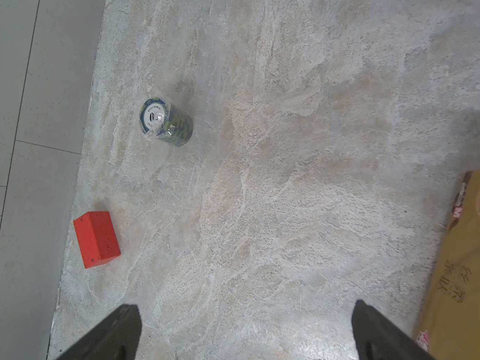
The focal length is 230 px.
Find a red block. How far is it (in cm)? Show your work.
Location: (93, 226)
Edges: (89, 212), (103, 263)
Size in pixels = sqrt((103 - 89)^2 + (263 - 212)^2) = 53 px
Physical size: about 6.0 cm
Depth = focal length * physical size / size in pixels = 230 * 6.0 / 53 = 26.0 cm
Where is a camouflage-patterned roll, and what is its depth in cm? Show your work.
Location: (167, 124)
Edges: (160, 139), (172, 104)
Size in pixels = sqrt((172 - 160)^2 + (139 - 104)^2) = 37 px
Physical size: about 3.5 cm
Depth = focal length * physical size / size in pixels = 230 * 3.5 / 37 = 21.8 cm
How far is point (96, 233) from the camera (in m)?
0.275
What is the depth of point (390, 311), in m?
0.197
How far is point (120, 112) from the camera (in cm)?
31.0
